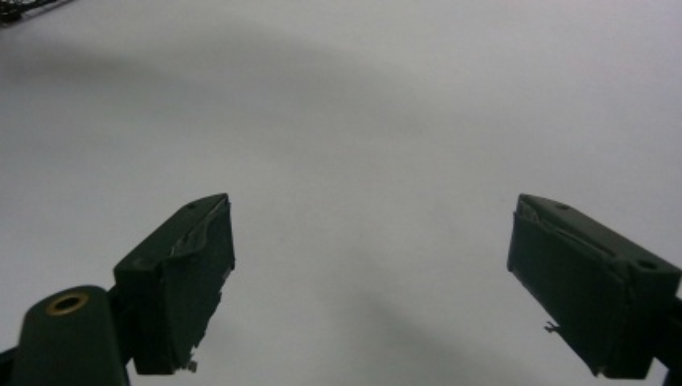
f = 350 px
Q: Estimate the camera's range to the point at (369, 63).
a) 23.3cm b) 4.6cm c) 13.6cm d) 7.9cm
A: a) 23.3cm
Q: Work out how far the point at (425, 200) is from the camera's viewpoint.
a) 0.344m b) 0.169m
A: b) 0.169m
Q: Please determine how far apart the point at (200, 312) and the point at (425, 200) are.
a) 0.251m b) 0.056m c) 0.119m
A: c) 0.119m
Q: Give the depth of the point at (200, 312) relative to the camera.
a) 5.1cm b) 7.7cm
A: b) 7.7cm
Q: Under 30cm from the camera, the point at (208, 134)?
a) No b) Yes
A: b) Yes
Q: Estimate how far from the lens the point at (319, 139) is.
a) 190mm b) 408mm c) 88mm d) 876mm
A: a) 190mm
